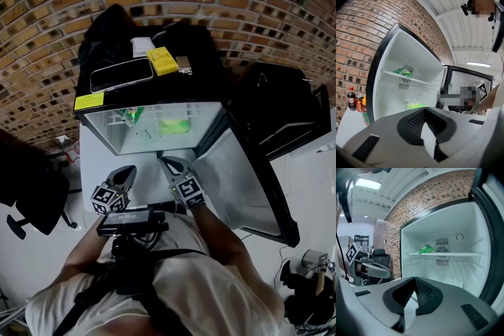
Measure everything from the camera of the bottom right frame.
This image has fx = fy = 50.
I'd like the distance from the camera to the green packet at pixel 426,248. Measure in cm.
Roughly 26.1 centimeters.
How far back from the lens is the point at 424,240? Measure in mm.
Approximately 422 millimeters.
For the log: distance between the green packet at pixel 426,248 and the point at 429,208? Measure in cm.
61.0 centimeters or so.
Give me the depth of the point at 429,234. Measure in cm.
Looks like 34.9 centimeters.
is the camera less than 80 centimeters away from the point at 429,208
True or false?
true
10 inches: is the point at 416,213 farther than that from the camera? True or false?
true
